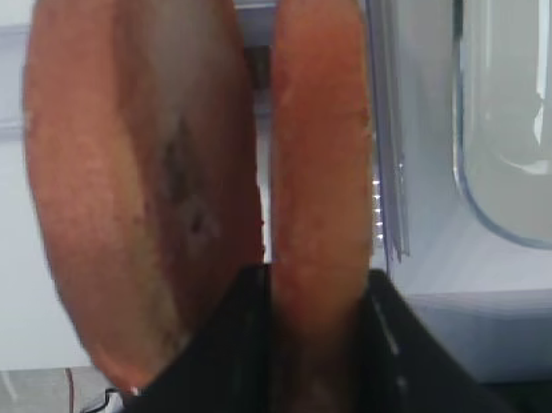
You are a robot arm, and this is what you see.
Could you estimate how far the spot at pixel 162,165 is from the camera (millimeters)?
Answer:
About 103 mm from the camera.
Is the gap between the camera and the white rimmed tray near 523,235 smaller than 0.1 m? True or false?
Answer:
False
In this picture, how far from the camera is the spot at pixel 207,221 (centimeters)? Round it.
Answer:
Maybe 12 cm.
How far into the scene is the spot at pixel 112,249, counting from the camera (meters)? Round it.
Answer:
About 0.10 m.
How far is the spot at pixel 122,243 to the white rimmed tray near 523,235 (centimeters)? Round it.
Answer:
Somewhere around 12 cm.
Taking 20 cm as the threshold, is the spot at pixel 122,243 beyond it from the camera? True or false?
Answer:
False
